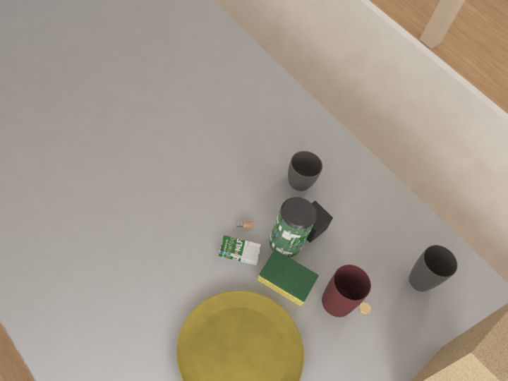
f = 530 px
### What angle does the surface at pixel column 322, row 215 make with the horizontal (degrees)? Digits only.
0

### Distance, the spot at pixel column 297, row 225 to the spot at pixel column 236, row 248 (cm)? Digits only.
14

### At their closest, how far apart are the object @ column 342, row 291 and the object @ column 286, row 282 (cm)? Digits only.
2

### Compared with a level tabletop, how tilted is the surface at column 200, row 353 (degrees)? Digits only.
0

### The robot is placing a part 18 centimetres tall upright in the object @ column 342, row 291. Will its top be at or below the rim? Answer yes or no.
no

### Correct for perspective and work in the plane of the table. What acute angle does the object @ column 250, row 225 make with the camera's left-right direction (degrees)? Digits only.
7

